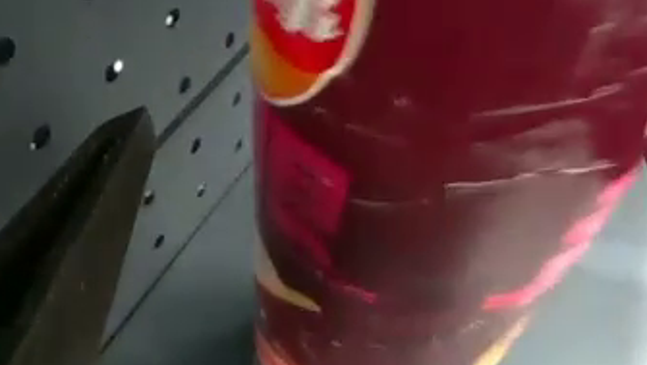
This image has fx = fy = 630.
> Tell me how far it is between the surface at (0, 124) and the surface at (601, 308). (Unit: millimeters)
Around 175 mm.
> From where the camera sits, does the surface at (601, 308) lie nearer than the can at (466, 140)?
No
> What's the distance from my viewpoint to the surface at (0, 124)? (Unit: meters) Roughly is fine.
That's 0.13 m.
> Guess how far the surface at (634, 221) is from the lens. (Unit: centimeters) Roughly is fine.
Its depth is about 22 cm.
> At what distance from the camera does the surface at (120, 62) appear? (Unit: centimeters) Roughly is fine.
The camera is 16 cm from the surface at (120, 62).
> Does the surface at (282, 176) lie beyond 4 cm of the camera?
Yes
